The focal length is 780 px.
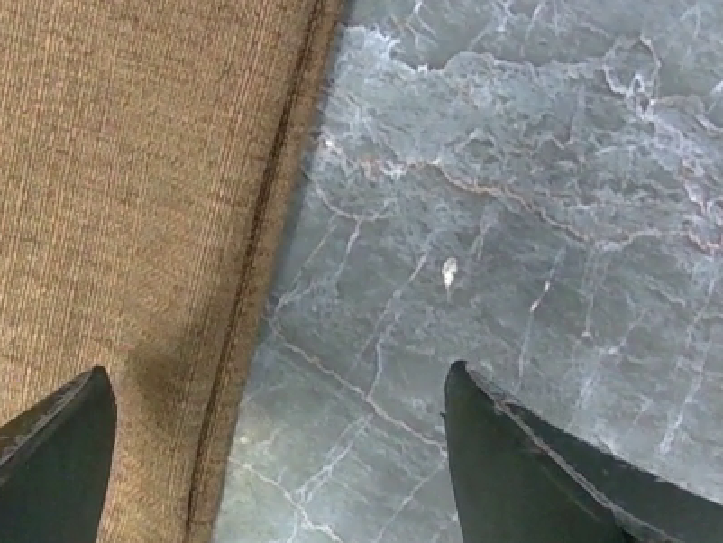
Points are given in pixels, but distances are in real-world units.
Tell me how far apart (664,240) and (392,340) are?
0.193ft

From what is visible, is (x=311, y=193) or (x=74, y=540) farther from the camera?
(x=311, y=193)

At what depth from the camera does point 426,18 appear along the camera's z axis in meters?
0.154

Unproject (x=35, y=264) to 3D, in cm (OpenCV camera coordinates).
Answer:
(-7.0, -0.2, 16.2)

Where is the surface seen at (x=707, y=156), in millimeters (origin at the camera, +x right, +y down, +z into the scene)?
(68, -23, 162)

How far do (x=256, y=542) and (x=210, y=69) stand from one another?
106mm

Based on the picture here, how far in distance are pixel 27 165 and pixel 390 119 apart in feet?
0.248

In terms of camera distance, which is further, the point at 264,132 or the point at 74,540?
the point at 264,132

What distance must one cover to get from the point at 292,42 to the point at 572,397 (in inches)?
3.74

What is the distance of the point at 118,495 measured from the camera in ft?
0.551

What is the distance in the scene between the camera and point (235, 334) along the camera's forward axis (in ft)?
0.528

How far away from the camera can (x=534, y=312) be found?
16.8 cm

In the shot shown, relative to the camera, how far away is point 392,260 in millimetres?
164

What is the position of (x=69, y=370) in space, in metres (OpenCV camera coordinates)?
(-0.065, 0.022, 0.167)

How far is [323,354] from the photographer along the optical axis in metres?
0.169

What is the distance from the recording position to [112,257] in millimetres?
161

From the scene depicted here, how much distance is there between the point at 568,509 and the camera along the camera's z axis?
0.086 meters

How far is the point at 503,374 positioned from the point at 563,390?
0.044 ft

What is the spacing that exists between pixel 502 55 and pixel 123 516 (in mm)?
126

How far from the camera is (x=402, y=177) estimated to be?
16.1 cm
